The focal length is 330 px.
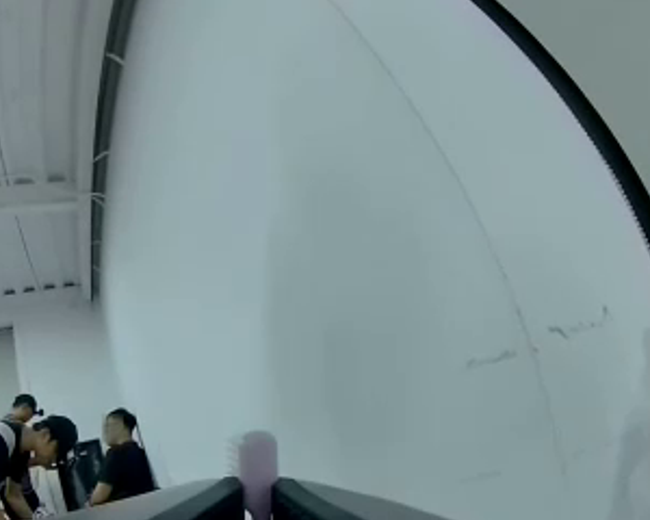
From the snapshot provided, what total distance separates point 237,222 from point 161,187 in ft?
1.720

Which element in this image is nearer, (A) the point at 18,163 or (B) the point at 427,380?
(B) the point at 427,380

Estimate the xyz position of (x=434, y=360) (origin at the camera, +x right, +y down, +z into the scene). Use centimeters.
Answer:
(10.3, 9.0, 29.2)

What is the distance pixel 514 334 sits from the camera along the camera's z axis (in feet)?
0.794

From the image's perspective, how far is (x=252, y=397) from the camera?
553 millimetres

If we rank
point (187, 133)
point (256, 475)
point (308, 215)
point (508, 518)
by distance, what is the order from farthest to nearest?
point (187, 133) → point (308, 215) → point (508, 518) → point (256, 475)

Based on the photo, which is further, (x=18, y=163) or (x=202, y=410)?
(x=18, y=163)

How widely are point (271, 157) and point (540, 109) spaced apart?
1.133ft

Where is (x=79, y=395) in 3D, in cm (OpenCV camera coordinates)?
(-292.3, 152.9, 299.0)

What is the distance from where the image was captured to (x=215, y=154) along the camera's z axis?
24.62 inches

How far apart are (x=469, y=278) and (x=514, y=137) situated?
0.380 feet

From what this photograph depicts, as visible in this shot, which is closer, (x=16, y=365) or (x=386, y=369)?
(x=386, y=369)

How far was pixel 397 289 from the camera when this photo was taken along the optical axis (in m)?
0.325

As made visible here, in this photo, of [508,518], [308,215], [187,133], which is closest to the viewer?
[508,518]

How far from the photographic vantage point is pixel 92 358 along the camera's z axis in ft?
10.729

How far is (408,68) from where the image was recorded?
30.5 centimetres

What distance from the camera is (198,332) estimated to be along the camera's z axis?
760mm

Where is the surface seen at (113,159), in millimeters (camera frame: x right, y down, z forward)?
(-1211, -650, 1704)

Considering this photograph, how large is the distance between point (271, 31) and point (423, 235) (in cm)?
39.2

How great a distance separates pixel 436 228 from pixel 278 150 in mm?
267

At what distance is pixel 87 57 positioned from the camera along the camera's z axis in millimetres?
1257

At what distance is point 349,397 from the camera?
371 mm

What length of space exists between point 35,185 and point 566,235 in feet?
9.626
